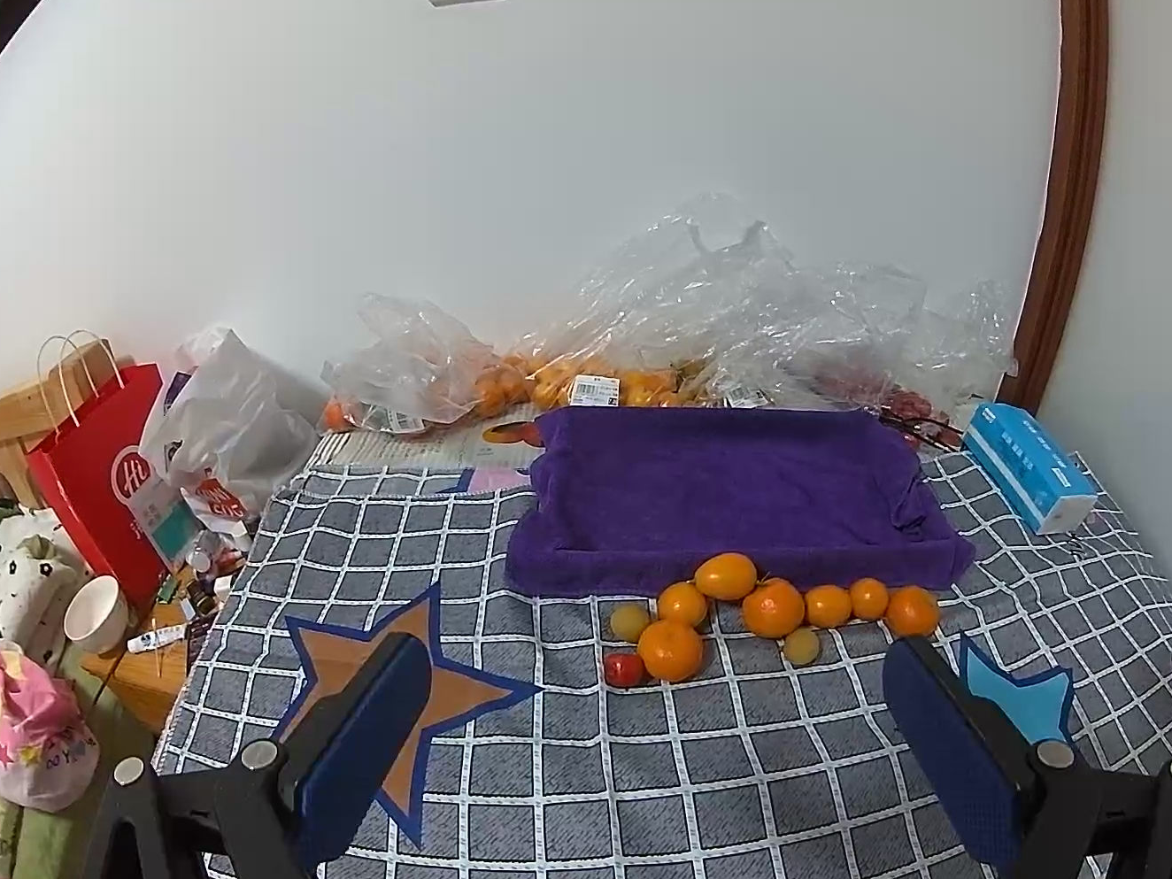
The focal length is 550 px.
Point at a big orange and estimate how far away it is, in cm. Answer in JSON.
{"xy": [674, 649], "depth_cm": 32.9}
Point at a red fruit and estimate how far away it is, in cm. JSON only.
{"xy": [624, 669], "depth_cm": 32.6}
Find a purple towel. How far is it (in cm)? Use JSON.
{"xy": [644, 493], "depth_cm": 48.5}
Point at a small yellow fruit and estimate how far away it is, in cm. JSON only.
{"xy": [629, 620], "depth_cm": 35.7}
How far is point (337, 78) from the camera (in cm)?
40.6
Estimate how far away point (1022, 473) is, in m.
0.469
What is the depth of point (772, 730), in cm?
30.9
